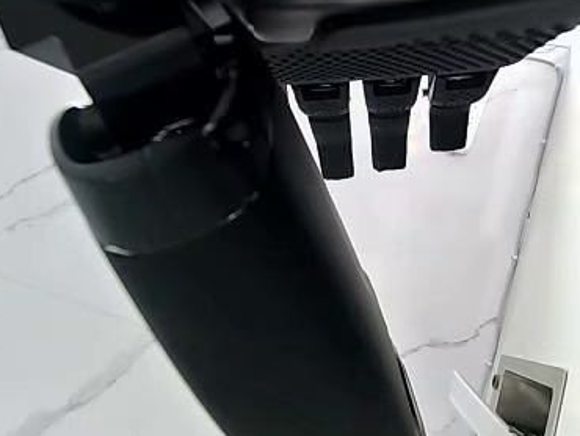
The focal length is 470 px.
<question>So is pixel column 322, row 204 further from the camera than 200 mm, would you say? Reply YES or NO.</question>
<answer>NO</answer>
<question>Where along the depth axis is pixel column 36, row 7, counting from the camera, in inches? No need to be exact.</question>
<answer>roughly 2 in</answer>
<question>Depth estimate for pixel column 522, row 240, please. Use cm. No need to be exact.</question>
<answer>roughly 84 cm</answer>
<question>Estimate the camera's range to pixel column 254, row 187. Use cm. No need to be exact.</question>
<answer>roughly 6 cm</answer>
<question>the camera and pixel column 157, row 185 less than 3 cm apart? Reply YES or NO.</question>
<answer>NO</answer>
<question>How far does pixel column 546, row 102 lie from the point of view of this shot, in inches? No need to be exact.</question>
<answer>roughly 36 in</answer>
